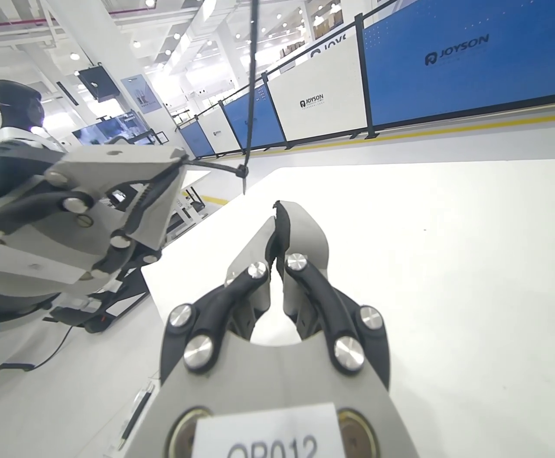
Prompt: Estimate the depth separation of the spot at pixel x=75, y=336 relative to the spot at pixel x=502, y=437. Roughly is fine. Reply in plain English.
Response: The depth gap between the spot at pixel x=502, y=437 and the farther spot at pixel x=75, y=336 is 56 inches.

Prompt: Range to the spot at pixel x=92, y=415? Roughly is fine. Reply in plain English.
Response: Looking through the camera, the spot at pixel x=92, y=415 is about 39 inches away.

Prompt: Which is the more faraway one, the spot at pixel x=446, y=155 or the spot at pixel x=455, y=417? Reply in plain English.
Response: Out of the spot at pixel x=446, y=155 and the spot at pixel x=455, y=417, the one further from the camera is the spot at pixel x=446, y=155.

